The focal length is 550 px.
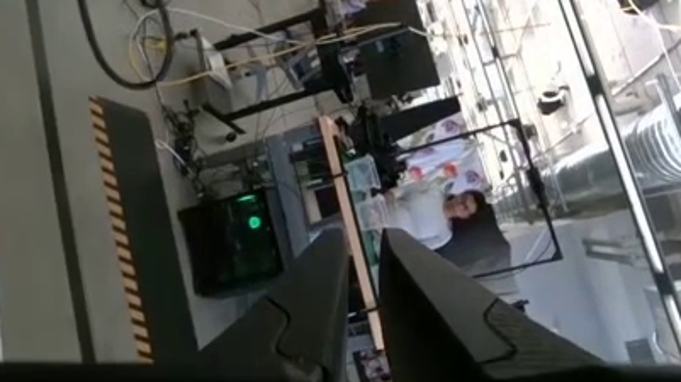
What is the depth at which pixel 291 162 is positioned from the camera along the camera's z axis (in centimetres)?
311.0

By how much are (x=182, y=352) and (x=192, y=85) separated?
171.1 cm

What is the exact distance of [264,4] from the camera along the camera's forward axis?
5327 mm

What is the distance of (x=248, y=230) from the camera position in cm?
289.6

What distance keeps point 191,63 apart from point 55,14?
4.158ft

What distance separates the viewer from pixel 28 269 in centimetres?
172.1

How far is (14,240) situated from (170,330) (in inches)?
37.26

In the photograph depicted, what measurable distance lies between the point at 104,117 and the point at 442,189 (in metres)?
1.943

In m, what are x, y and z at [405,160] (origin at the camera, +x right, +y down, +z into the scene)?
(0.386, -0.188, 3.337)

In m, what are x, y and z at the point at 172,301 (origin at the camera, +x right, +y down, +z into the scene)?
(-0.788, 0.514, 2.551)

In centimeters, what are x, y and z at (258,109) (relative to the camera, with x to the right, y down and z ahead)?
(-51.5, -51.4, 340.6)

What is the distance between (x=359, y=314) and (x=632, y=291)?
2.516 m

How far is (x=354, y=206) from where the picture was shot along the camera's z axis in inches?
112.77

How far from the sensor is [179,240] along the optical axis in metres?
2.790

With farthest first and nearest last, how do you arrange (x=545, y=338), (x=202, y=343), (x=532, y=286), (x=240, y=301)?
(x=532, y=286)
(x=240, y=301)
(x=202, y=343)
(x=545, y=338)

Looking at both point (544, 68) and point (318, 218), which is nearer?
point (318, 218)

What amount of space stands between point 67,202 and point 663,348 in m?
4.035

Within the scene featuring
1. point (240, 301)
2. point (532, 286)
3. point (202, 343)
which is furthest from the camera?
point (532, 286)

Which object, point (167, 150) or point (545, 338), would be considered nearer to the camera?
point (545, 338)

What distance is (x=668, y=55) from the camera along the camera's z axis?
127.37 inches

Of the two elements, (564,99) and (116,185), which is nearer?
(116,185)

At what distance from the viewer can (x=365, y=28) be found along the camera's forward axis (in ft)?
10.368

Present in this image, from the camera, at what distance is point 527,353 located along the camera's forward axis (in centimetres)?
6.2
